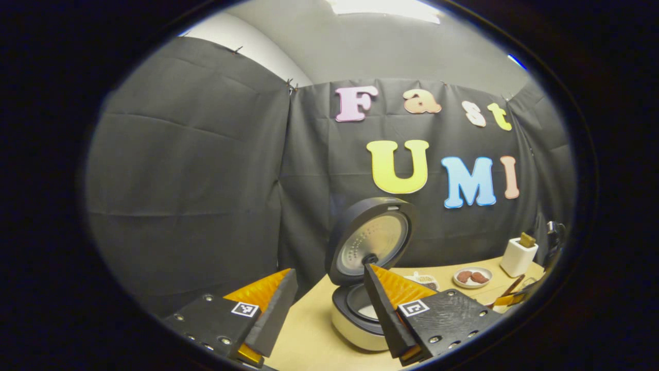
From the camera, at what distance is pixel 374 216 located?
1.042ft

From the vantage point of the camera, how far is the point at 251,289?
0.098 m

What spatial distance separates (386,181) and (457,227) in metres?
0.537

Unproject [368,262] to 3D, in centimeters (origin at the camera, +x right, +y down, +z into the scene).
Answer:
(10.2, 21.9, 37.5)

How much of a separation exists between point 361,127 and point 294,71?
95.34 inches

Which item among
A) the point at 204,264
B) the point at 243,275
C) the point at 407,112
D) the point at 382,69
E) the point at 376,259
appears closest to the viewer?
the point at 376,259

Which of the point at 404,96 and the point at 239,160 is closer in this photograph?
the point at 239,160

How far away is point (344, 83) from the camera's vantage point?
1.078 m

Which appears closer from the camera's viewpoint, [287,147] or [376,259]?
[376,259]

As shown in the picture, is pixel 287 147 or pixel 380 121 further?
pixel 287 147

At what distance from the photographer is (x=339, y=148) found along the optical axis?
0.989 meters

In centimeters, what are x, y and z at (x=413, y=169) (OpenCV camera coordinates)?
(47.4, -11.3, 83.2)

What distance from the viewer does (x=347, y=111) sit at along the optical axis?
1.017m

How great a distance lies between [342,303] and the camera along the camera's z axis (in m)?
0.300

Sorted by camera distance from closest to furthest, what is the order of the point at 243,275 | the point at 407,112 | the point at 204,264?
1. the point at 204,264
2. the point at 243,275
3. the point at 407,112

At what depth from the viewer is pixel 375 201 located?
13.03 inches

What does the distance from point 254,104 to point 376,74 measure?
274.0 centimetres

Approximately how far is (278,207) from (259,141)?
0.480m

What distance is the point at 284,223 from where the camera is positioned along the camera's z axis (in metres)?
1.014

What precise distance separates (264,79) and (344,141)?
2.792 feet

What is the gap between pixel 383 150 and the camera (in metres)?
0.896

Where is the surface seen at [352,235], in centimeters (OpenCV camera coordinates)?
(5.1, 11.5, 33.0)

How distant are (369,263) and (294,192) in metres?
0.744
